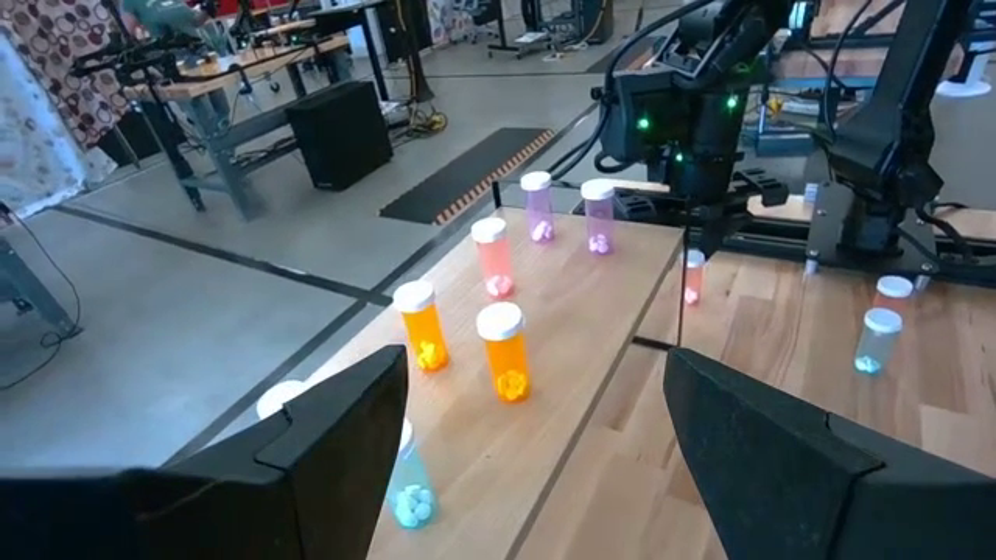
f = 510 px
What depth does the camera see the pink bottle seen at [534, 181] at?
44.6 cm
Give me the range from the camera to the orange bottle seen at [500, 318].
28.9 cm
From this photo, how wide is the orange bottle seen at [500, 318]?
2.3 cm
